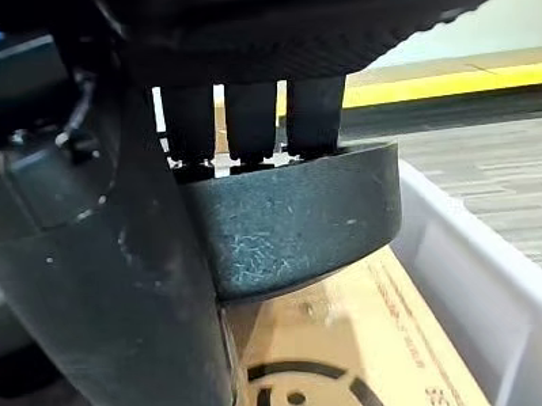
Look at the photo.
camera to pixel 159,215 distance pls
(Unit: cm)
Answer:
6.3
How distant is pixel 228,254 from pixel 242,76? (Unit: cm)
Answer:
3.3
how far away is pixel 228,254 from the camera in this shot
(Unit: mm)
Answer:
81
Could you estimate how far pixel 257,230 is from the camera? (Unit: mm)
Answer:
82
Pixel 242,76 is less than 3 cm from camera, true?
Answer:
No
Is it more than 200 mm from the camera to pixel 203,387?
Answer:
No
